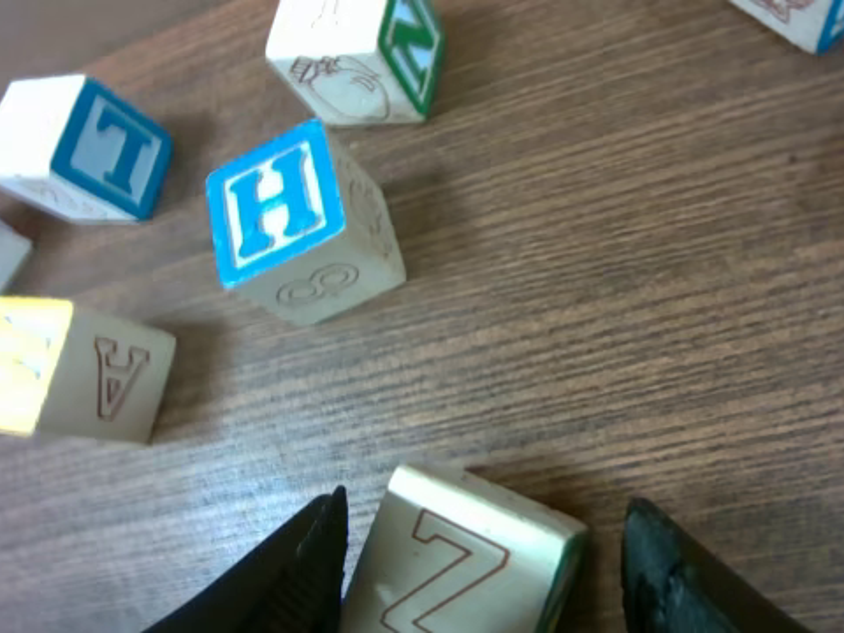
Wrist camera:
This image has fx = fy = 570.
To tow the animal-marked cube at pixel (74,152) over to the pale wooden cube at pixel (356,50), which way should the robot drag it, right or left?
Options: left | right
right
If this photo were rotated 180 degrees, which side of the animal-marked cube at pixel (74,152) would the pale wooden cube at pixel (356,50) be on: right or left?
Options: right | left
left
